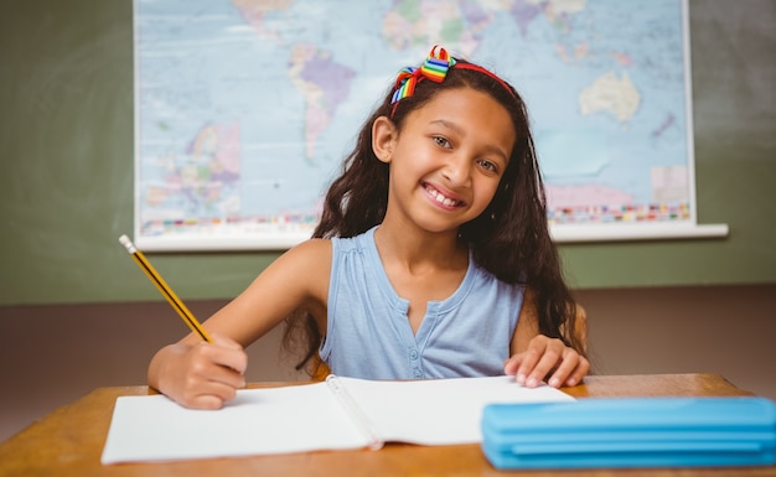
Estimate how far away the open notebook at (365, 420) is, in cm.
61.4
